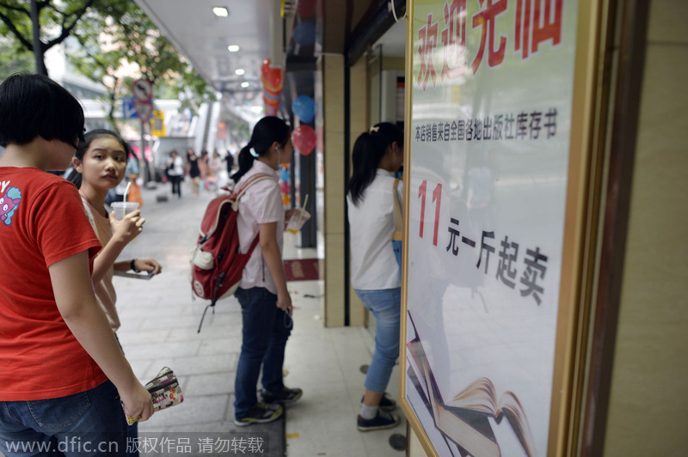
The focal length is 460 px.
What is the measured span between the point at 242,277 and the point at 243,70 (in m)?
7.75

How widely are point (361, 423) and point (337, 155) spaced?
7.38 feet

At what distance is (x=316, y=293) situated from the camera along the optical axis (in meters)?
5.38

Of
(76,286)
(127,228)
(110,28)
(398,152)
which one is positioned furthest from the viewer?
(110,28)

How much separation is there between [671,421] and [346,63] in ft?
11.7

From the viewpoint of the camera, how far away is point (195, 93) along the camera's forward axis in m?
14.5

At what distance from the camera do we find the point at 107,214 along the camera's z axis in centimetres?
220

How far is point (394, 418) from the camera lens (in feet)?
9.11

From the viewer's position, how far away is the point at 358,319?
4.34m

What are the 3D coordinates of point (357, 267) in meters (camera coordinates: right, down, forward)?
(0.07, 0.22, 2.50)

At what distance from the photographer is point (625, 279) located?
2.29 ft

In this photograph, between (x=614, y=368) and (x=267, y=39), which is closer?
(x=614, y=368)

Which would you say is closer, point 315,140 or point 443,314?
point 443,314

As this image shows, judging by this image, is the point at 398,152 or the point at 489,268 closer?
the point at 489,268

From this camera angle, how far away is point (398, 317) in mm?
2457

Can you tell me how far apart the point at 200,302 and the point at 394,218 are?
3548 mm

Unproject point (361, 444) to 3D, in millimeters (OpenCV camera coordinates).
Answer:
(101, 1243, 2617)

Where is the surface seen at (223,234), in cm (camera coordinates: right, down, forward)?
(-66, 3, 248)

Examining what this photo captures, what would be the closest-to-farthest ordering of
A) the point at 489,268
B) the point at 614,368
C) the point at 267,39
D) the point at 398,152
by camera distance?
1. the point at 614,368
2. the point at 489,268
3. the point at 398,152
4. the point at 267,39

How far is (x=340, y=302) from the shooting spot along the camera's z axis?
14.1ft

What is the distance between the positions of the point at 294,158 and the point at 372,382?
6.90 m

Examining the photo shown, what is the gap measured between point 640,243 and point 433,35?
79cm

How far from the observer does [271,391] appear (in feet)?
9.75
